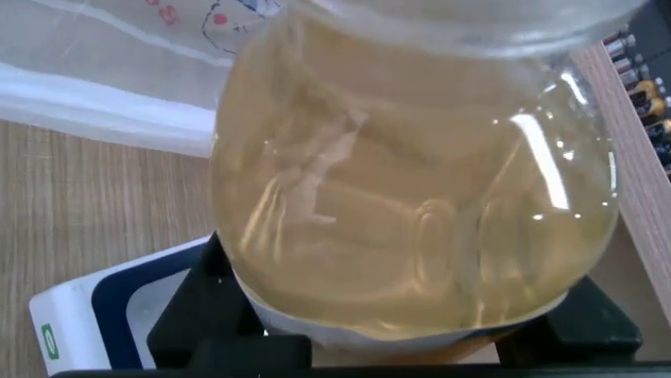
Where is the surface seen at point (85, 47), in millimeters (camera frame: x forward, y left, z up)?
(252, 185, 105)

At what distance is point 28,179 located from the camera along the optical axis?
208 millimetres

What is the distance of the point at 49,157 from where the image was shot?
0.217 m

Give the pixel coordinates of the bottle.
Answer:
(410, 178)

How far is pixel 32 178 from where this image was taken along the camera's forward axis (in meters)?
0.209

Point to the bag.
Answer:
(114, 61)

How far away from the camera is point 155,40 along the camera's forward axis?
0.289 meters

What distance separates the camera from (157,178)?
0.856ft

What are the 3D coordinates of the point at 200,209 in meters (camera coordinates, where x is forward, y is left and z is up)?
(0.277, 0.109, -0.017)

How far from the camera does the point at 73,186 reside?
0.732 ft

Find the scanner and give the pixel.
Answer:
(103, 309)

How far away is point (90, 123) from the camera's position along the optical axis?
0.546 feet

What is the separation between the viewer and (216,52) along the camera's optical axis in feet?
1.058
